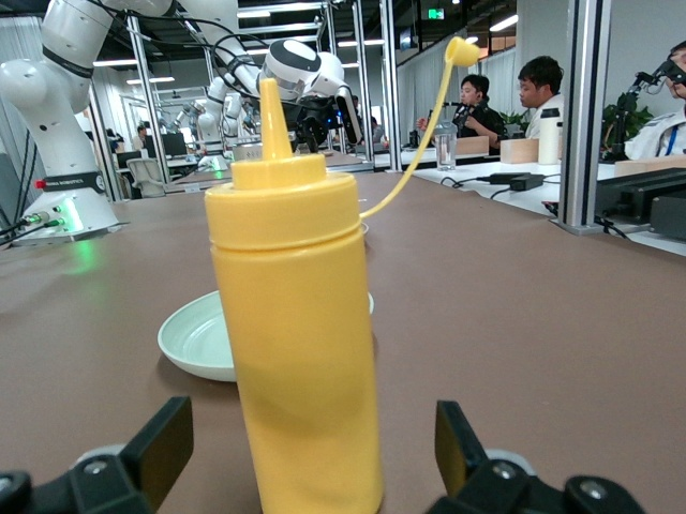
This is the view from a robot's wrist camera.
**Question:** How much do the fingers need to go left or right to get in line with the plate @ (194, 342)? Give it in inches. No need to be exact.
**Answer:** 5 in left, approximately.

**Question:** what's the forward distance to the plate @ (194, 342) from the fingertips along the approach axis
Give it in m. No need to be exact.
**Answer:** Around 0.21 m forward.

